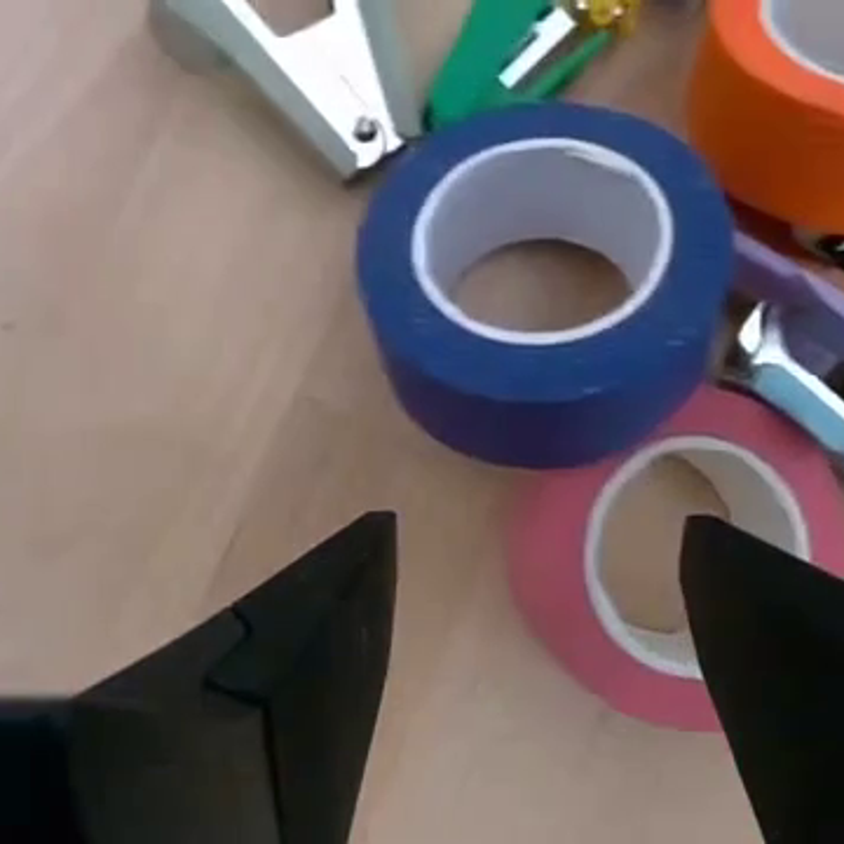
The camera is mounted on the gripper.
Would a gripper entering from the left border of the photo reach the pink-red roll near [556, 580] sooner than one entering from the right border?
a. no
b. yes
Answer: a
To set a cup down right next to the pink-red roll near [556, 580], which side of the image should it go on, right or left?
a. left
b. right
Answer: b
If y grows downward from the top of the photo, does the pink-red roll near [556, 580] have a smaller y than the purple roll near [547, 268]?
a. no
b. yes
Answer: a
